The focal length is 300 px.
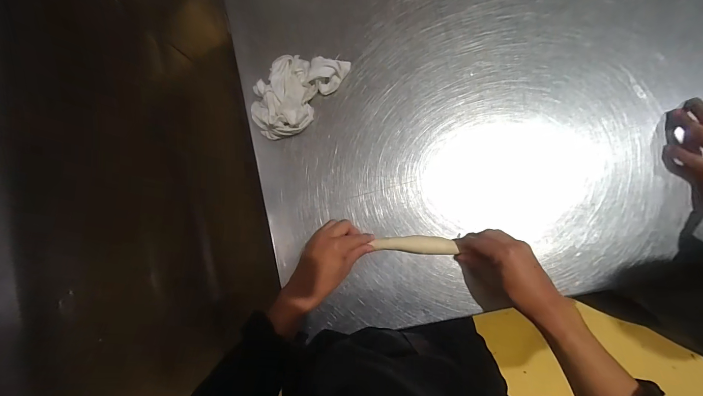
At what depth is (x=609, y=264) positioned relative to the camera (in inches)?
17.18

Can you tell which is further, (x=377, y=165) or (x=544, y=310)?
(x=377, y=165)

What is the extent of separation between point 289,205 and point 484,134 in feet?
1.10

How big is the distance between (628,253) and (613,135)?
17.2cm

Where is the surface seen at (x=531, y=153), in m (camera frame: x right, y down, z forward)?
(0.283, -0.069, 0.473)

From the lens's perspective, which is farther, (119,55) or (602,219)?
(119,55)

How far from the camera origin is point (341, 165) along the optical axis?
1.624ft

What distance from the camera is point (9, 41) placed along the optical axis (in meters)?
0.55

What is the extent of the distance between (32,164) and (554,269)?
3.050 ft

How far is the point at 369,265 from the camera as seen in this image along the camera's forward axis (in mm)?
481

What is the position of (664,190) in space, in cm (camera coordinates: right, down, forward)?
(45.3, -1.1, 43.6)

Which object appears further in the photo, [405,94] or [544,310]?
[405,94]

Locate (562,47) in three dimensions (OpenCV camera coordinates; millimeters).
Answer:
(332, -236, 474)

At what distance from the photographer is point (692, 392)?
1299 mm

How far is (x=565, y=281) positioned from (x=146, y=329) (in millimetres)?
699

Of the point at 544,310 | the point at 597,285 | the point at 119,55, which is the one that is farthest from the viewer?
the point at 119,55

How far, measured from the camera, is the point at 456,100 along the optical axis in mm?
485

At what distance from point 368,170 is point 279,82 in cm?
19.7

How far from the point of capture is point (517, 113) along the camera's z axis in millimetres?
474

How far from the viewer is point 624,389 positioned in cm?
30.1

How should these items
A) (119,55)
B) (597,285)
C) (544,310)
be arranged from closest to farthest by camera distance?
(544,310) < (597,285) < (119,55)

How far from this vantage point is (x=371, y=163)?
0.49 m

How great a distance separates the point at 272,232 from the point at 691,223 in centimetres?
61.9
